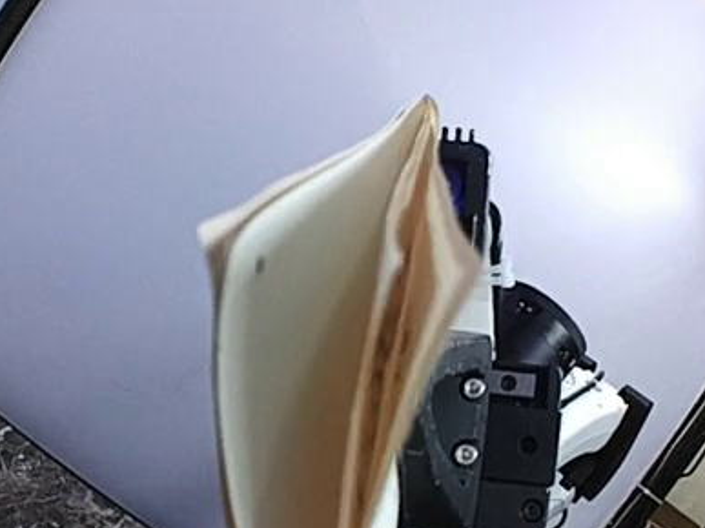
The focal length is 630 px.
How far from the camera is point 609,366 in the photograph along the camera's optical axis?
2.285ft

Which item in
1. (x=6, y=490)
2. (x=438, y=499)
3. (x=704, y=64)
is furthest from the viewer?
(x=704, y=64)

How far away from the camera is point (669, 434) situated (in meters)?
0.695

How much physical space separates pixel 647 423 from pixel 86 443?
0.702m

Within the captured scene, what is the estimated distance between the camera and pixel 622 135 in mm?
692

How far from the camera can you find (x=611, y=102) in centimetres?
69.1

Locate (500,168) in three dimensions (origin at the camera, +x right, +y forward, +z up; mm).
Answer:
(167, 697, 110)

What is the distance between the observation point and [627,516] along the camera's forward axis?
0.694 meters

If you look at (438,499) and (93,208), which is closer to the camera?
(438,499)

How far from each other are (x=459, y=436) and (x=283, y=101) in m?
0.582

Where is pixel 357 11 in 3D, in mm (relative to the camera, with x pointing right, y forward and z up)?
(8, 699, 297)

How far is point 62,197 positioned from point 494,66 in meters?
0.538

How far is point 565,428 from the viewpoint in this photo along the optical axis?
0.426 m

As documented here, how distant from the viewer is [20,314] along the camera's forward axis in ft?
2.342

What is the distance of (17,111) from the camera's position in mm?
713

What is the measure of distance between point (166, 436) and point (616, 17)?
0.752 metres

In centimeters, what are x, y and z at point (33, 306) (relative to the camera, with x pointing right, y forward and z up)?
(-39.9, 71.4, -4.6)

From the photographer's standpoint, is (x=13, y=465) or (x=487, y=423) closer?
(x=487, y=423)

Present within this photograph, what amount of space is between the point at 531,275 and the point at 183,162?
0.421 metres

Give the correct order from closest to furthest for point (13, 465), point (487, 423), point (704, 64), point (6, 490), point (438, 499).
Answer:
point (438, 499) < point (487, 423) < point (6, 490) < point (13, 465) < point (704, 64)

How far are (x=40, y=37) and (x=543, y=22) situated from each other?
24.63 inches

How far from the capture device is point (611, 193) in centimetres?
69.4

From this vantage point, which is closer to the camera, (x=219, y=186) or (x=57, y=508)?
(x=57, y=508)
